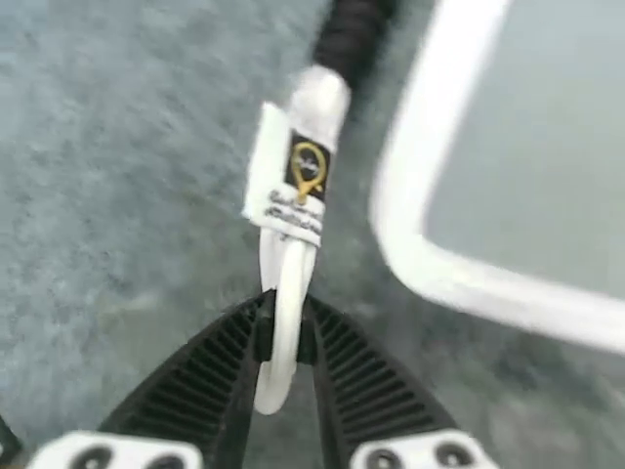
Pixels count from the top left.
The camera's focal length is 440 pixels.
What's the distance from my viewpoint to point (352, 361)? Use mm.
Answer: roughly 102mm
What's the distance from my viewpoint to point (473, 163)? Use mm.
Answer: roughly 134mm
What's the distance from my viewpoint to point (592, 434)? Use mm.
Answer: roughly 149mm
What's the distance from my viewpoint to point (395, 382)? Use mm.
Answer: roughly 95mm
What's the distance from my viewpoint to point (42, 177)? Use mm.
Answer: roughly 134mm
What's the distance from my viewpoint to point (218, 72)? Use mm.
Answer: roughly 129mm
